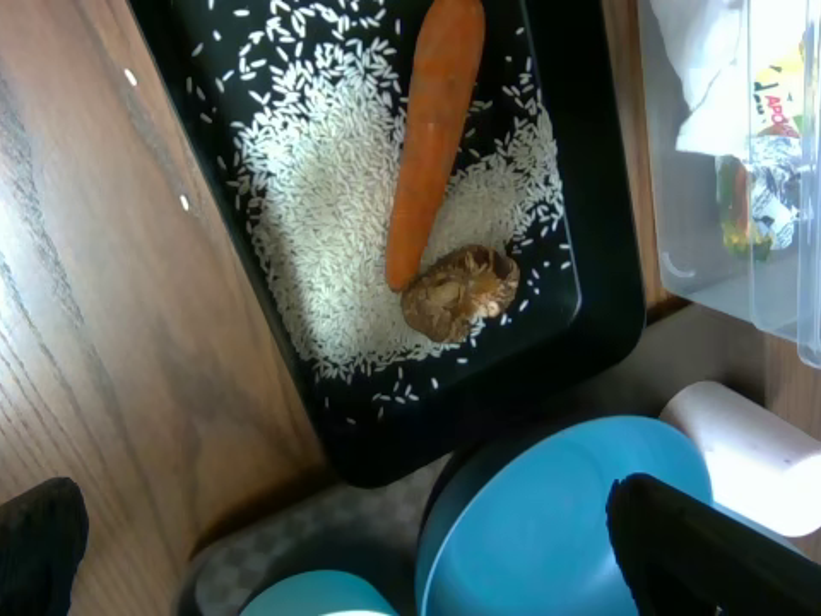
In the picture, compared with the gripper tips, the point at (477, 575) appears lower.
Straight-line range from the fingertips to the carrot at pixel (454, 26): 21 cm.
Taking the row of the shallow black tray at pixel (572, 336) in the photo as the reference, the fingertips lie below it.
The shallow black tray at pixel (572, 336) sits 27 cm from the gripper's fingertips.
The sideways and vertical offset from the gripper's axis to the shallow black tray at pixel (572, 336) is 13 cm to the right and 9 cm down.
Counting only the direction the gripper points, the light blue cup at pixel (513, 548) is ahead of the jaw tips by 19 cm.
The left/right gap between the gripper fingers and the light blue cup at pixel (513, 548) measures 11 cm to the right.
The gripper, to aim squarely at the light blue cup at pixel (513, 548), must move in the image down.
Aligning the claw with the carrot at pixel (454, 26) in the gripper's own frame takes 4 cm to the right and 8 cm up.
